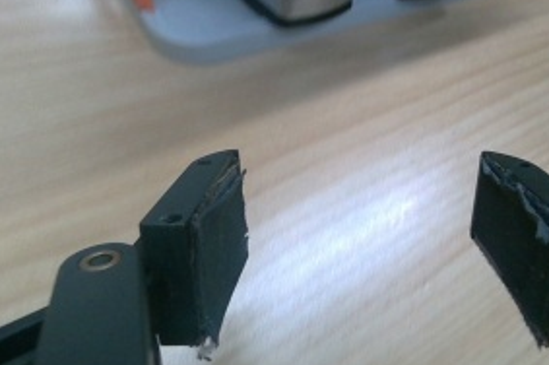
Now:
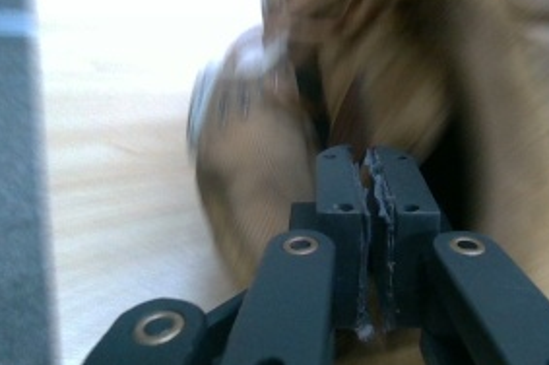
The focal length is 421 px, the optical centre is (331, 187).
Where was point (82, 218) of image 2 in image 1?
out of view
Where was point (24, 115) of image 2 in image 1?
out of view
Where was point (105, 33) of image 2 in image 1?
out of view
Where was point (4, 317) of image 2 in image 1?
out of view
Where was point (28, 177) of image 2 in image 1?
out of view
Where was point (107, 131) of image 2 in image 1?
out of view
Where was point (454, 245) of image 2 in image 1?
on the gripper
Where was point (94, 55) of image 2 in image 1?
out of view
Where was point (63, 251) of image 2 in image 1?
out of view
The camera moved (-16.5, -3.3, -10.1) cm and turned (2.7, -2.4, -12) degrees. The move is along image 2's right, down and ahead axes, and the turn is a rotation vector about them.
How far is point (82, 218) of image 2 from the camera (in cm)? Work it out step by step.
Same point in image 1: out of view, so can't triangulate
Depth by eye ≈ 19.5 cm
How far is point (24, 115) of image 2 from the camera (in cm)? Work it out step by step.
Same point in image 1: out of view, so can't triangulate
Depth by eye ≈ 91.3 cm
